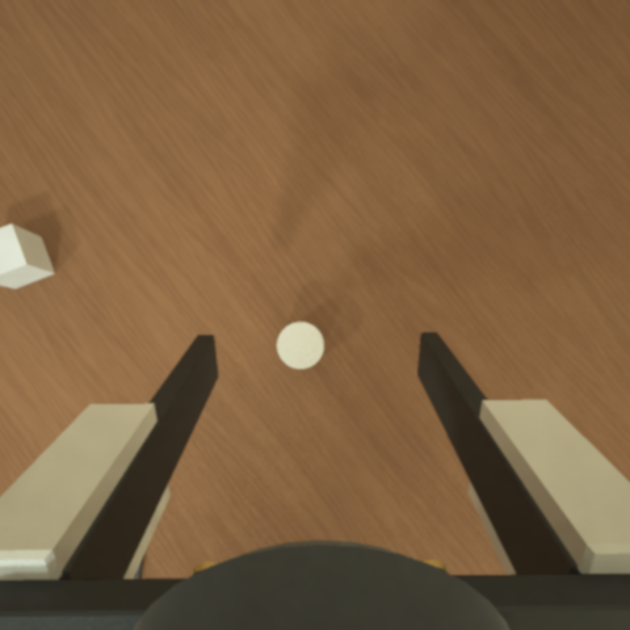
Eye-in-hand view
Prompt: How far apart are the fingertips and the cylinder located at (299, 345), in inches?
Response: Roughly 1.9 inches.

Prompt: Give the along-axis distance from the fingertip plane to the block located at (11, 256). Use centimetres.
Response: 6.3 centimetres or so.

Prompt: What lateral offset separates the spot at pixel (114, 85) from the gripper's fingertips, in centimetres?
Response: It's 13.4 centimetres to the left.

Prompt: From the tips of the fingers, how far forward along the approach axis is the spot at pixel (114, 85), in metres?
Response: About 0.141 metres along the axis.

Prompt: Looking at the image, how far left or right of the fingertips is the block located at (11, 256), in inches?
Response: 6.8 inches to the left.

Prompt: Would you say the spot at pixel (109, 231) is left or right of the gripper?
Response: Left!

